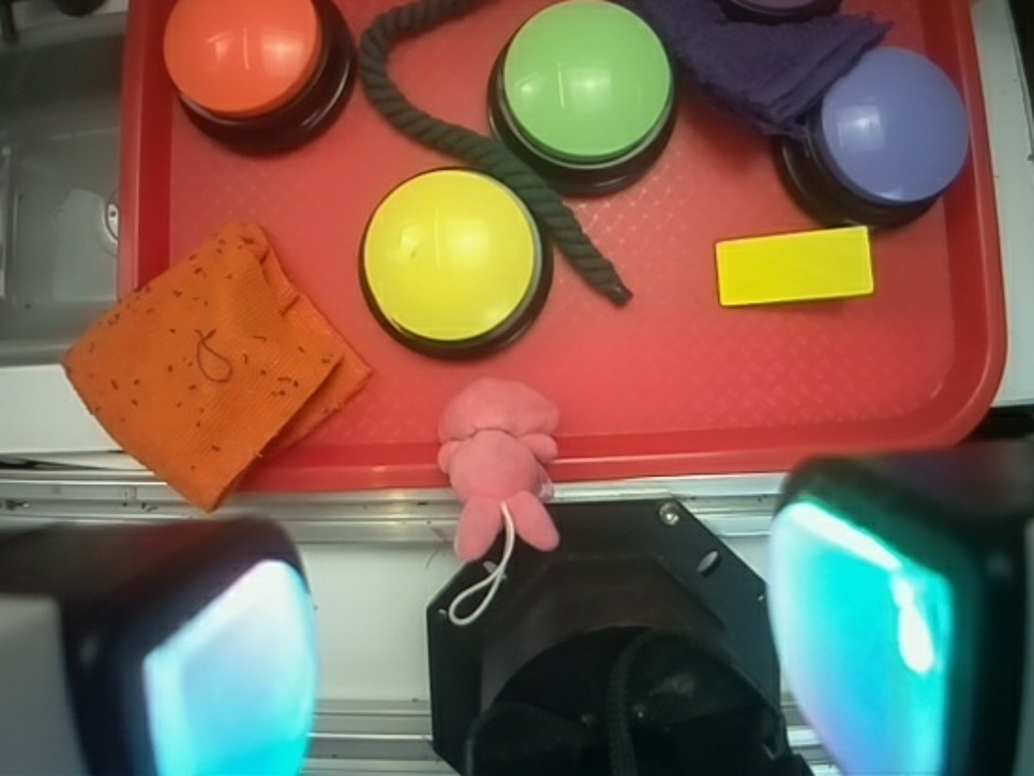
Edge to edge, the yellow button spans 3.1 in.
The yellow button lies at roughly 10.1 in from the camera.
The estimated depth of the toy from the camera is 9.5 in.
